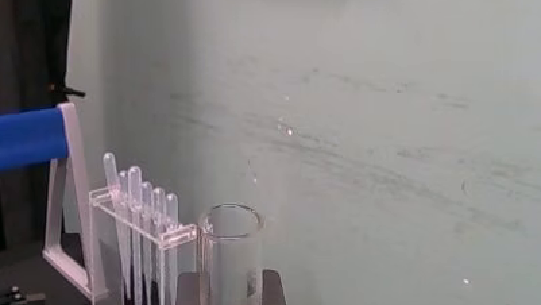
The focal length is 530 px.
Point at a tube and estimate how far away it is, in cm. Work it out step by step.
Position in the image: (231, 275)
Opposite edges: (200, 300), (260, 299)
Size in the image = sqrt((260 - 200)**2 + (300 - 299)**2) = 60 px
Physical size ~ 1.7 cm
Depth = focal length * physical size / size in the image = 530 * 1.7 / 60 = 15.0 cm
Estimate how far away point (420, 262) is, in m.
0.739
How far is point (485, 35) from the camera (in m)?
0.632
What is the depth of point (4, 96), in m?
1.004
